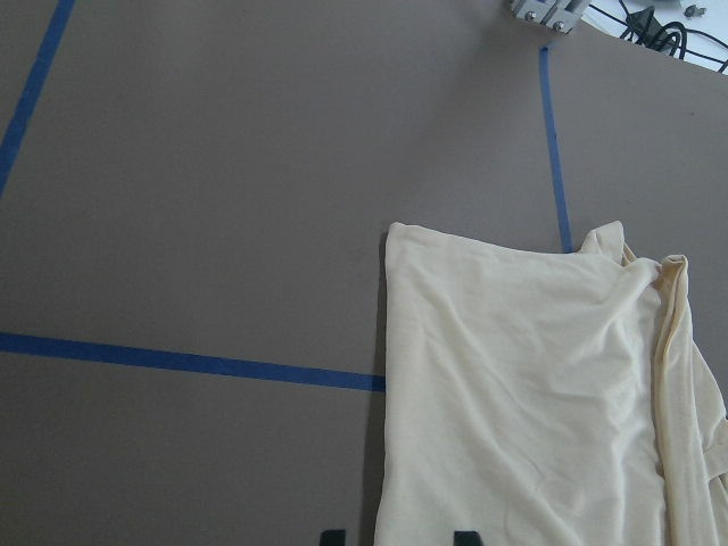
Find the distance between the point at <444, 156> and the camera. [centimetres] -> It's 42.3 centimetres away.
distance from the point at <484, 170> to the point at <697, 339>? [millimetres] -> 225 millimetres
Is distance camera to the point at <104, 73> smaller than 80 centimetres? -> Yes.
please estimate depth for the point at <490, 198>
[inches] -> I'd say 16.6 inches.
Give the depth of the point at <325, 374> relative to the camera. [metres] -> Approximately 0.323 metres.
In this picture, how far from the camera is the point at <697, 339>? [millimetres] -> Somewhere near 434 millimetres.
